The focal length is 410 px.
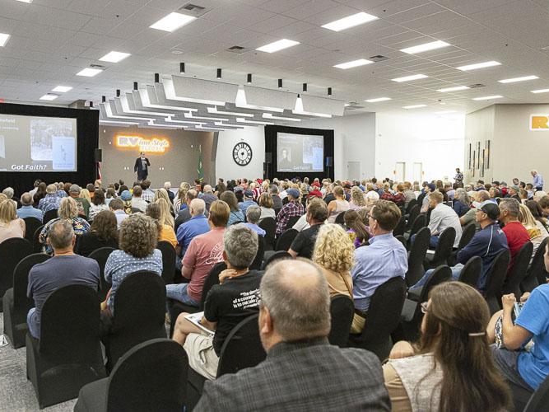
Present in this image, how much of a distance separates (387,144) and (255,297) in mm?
19980

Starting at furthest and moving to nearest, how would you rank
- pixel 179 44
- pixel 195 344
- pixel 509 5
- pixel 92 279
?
1. pixel 179 44
2. pixel 509 5
3. pixel 92 279
4. pixel 195 344

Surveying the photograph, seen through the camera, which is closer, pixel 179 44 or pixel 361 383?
pixel 361 383

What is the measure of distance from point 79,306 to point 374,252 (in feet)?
6.72

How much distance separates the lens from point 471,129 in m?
19.4

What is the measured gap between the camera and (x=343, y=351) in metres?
1.09

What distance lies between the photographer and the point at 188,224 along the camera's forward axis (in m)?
4.55

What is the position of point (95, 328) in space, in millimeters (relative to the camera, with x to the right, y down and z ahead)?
(-1197, 819, 2688)

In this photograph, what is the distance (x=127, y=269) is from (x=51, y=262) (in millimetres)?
507

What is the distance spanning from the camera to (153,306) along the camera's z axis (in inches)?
114

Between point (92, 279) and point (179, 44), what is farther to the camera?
point (179, 44)

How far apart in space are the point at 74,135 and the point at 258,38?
855 centimetres

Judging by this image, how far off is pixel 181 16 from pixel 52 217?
390 cm

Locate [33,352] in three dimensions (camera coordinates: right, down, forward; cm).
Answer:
(-162, 98, 268)

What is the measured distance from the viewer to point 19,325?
3.18 meters

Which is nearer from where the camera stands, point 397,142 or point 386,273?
point 386,273

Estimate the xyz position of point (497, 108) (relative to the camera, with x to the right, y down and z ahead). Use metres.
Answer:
(8.99, -3.94, 16.68)

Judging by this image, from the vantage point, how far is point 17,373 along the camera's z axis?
304 cm

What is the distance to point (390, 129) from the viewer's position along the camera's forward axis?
2117 cm

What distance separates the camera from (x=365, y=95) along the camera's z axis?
1470cm

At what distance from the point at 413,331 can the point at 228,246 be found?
1.71 meters

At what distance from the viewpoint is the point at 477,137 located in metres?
18.5

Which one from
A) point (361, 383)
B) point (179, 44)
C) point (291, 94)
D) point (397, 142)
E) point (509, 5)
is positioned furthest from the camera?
point (397, 142)
